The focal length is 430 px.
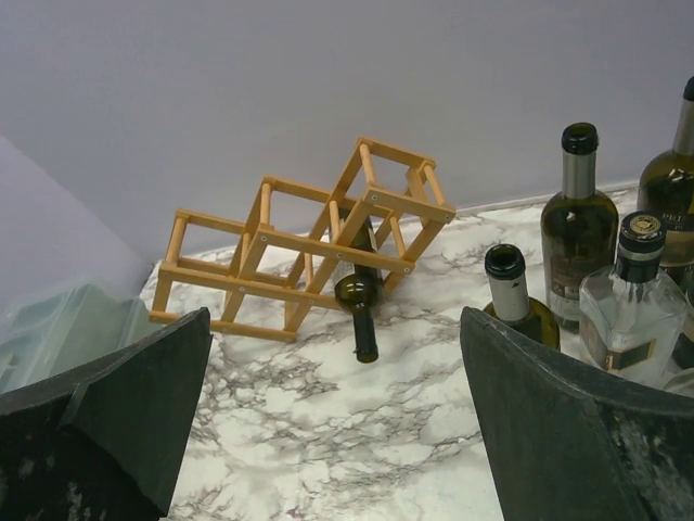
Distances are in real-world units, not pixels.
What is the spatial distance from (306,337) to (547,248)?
41.0 cm

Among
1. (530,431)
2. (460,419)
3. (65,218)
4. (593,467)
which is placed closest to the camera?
(593,467)

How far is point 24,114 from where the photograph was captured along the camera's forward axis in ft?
2.505

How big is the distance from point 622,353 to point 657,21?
1.374 ft

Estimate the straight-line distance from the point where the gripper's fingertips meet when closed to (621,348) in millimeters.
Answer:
334

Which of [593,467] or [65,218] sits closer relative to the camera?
[593,467]

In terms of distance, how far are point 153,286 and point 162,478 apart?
99.1 cm

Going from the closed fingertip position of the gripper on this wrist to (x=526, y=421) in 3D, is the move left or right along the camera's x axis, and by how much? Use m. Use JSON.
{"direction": "right", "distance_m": 0.044}

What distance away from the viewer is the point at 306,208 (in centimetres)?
85.0

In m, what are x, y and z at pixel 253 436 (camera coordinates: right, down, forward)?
(-0.145, 0.259, 0.633)

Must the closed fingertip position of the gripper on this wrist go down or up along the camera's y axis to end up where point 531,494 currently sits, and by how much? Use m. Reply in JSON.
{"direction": "down", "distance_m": 0.030}

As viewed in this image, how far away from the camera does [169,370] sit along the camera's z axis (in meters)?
0.116

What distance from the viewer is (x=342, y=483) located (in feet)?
1.783

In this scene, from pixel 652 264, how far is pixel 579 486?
12.23 inches

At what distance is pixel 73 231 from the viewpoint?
0.901m

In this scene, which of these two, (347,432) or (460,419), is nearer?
(460,419)

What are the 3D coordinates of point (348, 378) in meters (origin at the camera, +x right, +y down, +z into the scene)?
(-0.003, 0.172, 0.637)

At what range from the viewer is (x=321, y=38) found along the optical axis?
0.587m

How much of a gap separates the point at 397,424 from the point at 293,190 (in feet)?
1.189

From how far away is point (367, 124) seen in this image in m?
0.685

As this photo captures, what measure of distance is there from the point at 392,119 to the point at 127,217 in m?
0.645

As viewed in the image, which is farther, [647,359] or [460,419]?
[460,419]

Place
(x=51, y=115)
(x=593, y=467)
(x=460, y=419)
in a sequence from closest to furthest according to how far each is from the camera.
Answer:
(x=593, y=467) < (x=460, y=419) < (x=51, y=115)

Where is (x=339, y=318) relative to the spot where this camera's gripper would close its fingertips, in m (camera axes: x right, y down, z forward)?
(-0.012, 0.073, 0.566)

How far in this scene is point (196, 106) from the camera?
0.704 metres

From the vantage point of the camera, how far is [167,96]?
695 millimetres

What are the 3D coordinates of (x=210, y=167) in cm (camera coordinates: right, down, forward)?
(-26.5, -18.2, 80.5)
